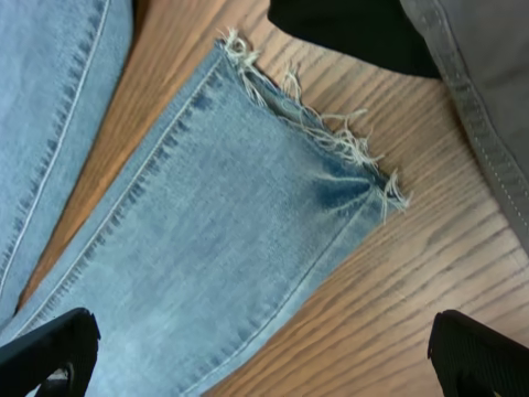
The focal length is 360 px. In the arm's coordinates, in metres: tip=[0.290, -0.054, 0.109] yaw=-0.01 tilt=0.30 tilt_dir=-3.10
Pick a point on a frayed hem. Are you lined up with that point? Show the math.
Frayed hem: at (342, 141)
Going straight down, the gripper lands at: (328, 172)
Error right in the image ≈ 0.006 m
Error up in the image ≈ 0.018 m
Image right, in the arm's axes = (cos(yaw), sin(yaw)) = (cos(-0.01), sin(-0.01)) = (1.000, -0.010)
Image up, in the arm's axes = (-sin(yaw), cos(yaw)) = (0.010, 1.000)
Move = error right * image right + error up * image up = 0.006 * (1.000, -0.010) + 0.018 * (0.010, 1.000) = (0.006, 0.018) m
Target = tip + move = (0.290, -0.054) + (0.006, 0.018) = (0.296, -0.036) m
Length of the move = sqrt(0.006^2 + 0.018^2) = 0.019 m
Lined up (within 0.02 m)? 0.019 < 0.02, so yes
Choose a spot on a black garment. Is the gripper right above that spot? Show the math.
Black garment: at (356, 32)
Going straight down, the gripper lands at: (328, 172)
Error right in the image ≈ 0.007 m
Error up in the image ≈ 0.070 m
Image right, in the arm's axes = (cos(yaw), sin(yaw)) = (cos(-0.01), sin(-0.01)) = (1.000, -0.010)
Image up, in the arm's axes = (-sin(yaw), cos(yaw)) = (0.010, 1.000)
Move = error right * image right + error up * image up = 0.007 * (1.000, -0.010) + 0.070 * (0.010, 1.000) = (0.008, 0.070) m
Target = tip + move = (0.290, -0.054) + (0.008, 0.070) = (0.298, 0.016) m
Length of the move = sqrt(0.008^2 + 0.070^2) = 0.070 m
Lined up (within 0.02 m)? 0.070 >= 0.02, so no
